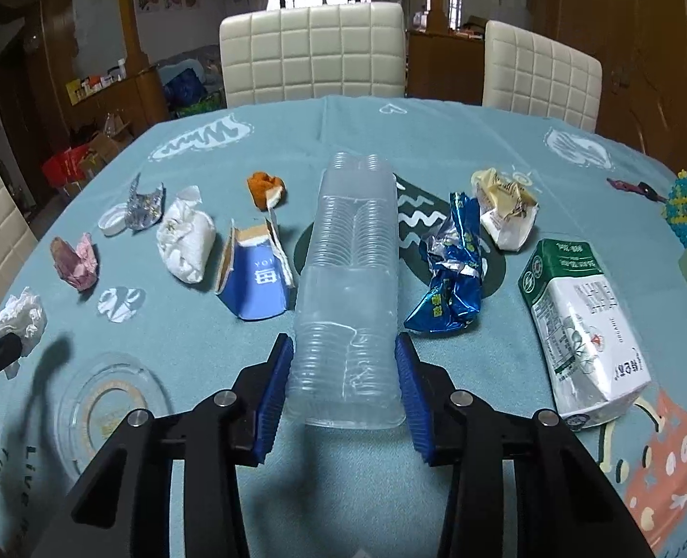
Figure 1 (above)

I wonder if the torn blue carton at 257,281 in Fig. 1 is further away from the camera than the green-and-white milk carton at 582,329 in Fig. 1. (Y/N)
Y.

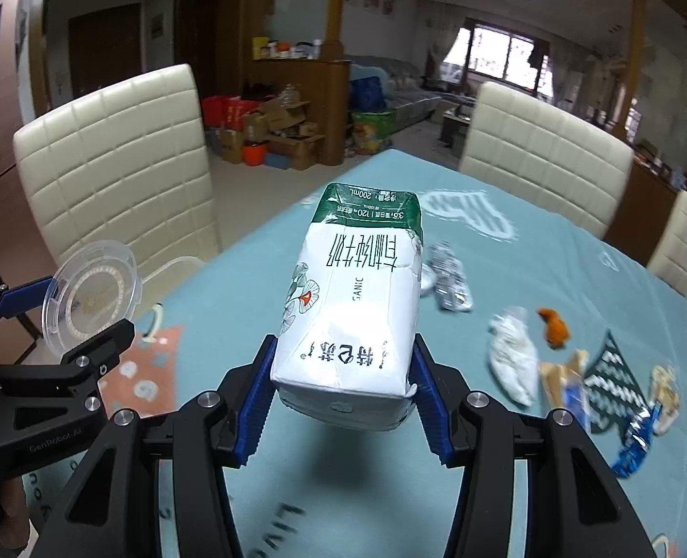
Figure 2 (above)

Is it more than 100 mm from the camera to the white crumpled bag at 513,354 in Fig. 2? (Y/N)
Y.

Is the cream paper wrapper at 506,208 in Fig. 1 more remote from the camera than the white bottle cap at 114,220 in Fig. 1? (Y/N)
N.

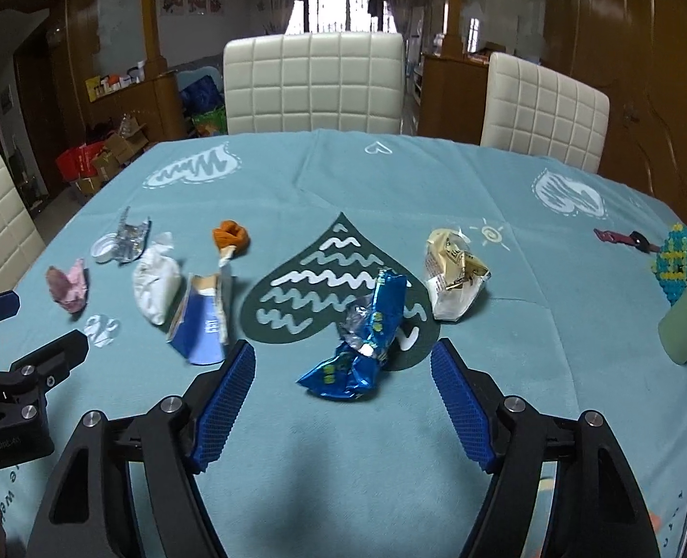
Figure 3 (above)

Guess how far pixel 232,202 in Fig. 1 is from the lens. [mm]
249 mm.

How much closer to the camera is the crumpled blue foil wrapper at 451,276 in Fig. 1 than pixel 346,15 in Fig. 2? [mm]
2458 mm.

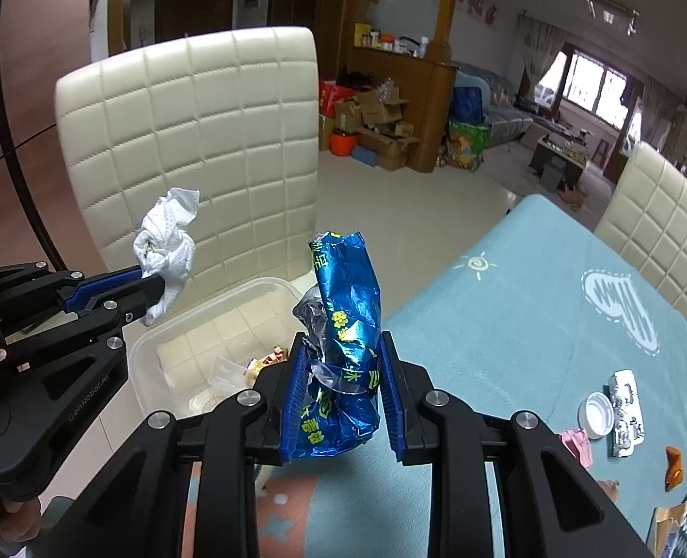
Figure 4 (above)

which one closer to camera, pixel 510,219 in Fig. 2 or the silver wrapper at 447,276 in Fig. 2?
The silver wrapper at 447,276 in Fig. 2.

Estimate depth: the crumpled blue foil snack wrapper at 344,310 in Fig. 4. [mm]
104 mm.

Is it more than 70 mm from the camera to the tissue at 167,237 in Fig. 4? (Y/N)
Y.

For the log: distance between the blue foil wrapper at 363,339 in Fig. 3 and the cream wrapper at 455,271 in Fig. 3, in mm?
92 mm.

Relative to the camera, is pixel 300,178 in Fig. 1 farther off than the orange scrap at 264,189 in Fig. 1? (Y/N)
Y.

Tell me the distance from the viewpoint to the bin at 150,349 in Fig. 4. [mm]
351 mm.

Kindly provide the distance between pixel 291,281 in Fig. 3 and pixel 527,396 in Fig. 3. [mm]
203 mm.

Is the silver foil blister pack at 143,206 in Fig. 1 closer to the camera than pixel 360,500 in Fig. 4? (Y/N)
N.

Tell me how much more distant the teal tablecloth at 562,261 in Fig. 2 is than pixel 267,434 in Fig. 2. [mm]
175 mm.

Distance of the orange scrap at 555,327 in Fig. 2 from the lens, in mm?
244 mm.

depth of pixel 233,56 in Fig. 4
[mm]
308 mm.

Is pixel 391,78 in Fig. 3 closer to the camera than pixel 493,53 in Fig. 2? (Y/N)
Y.

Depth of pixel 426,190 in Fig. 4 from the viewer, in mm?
1957 mm.

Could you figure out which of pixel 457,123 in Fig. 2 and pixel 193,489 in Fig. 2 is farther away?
Pixel 457,123 in Fig. 2.

